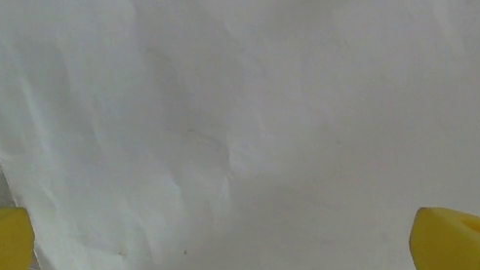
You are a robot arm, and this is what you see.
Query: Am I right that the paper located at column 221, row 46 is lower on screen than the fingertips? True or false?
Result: False
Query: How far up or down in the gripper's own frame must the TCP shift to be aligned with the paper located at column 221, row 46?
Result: Up 2.8 centimeters
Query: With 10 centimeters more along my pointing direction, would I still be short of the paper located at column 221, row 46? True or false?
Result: False
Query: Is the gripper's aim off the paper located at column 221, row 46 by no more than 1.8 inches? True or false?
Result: True
